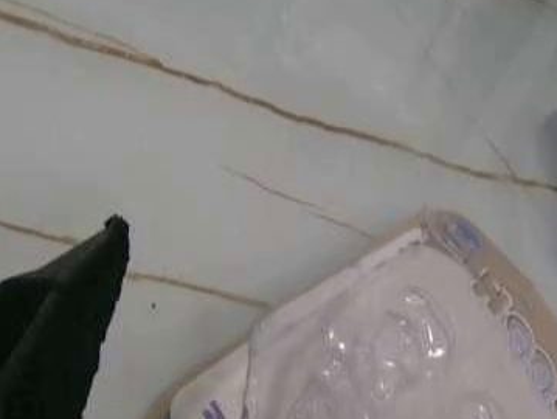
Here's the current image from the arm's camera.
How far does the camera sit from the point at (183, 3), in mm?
About 281 mm from the camera.
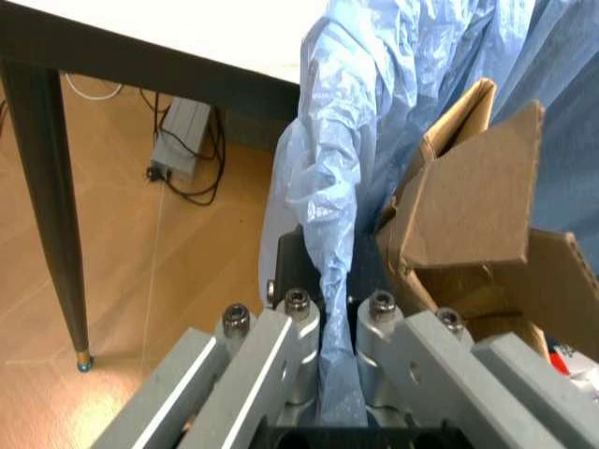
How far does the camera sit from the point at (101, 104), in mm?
About 1032 mm from the camera.
